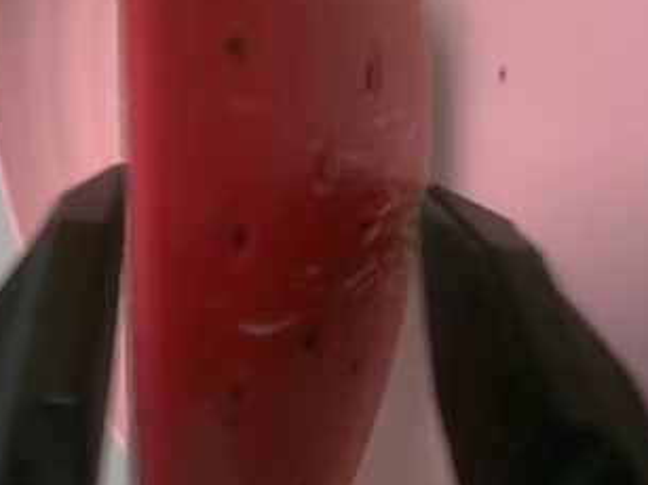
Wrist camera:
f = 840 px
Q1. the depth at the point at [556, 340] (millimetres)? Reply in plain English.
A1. Its depth is about 93mm.

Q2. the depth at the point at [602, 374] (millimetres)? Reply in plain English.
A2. Its depth is about 91mm.

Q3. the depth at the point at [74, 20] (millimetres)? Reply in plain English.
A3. Its depth is about 159mm.

